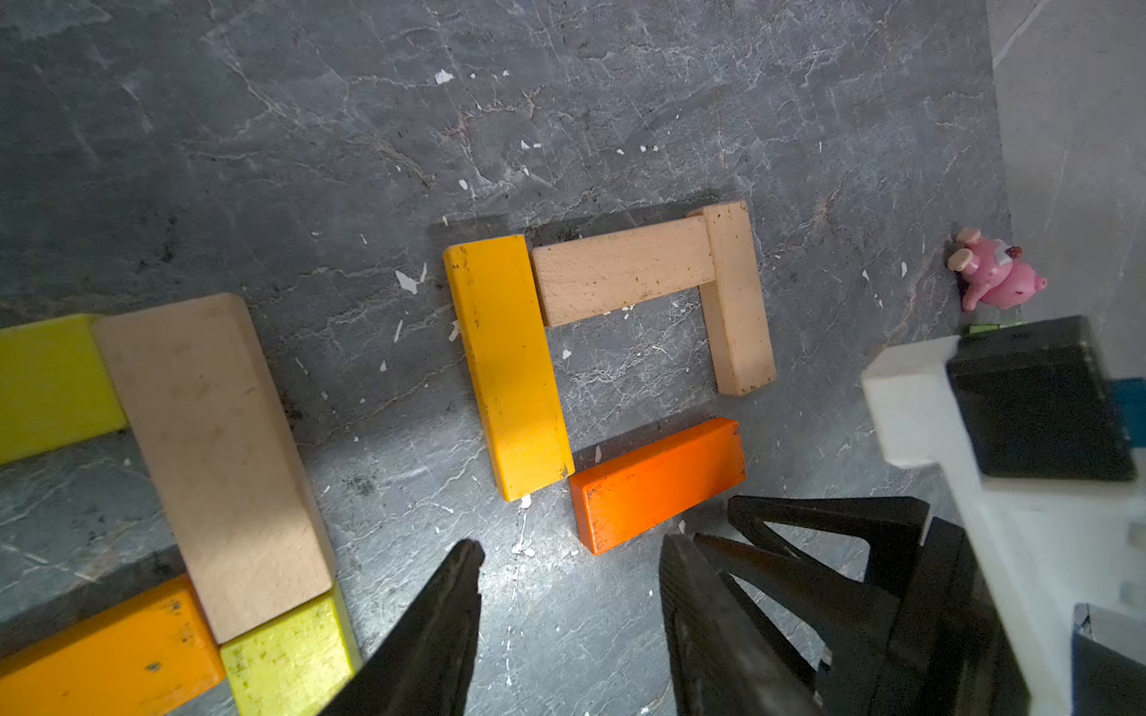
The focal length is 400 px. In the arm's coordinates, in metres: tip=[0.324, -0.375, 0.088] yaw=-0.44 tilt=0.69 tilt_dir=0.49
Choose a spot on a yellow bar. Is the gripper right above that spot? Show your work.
Yellow bar: at (504, 364)
Going straight down, the gripper lands at: (502, 498)
Offset right in the image ≈ -0.001 m
Offset up in the image ≈ 0.046 m
Image right, in the arm's axes = (cos(yaw), sin(yaw)) = (cos(-0.44), sin(-0.44)) = (0.905, -0.426)
Image up, in the arm's axes = (-sin(yaw), cos(yaw)) = (0.426, 0.905)
Move = offset right · image right + offset up · image up = -0.001 · (0.905, -0.426) + 0.046 · (0.426, 0.905) = (0.019, 0.042) m
New position = tip + move = (0.324, -0.375) + (0.019, 0.042) = (0.343, -0.333) m
Distance to move = √(0.019² + 0.042²) = 0.046 m
Lined up (within 0.02 m)? 0.046 ≥ 0.02, so no
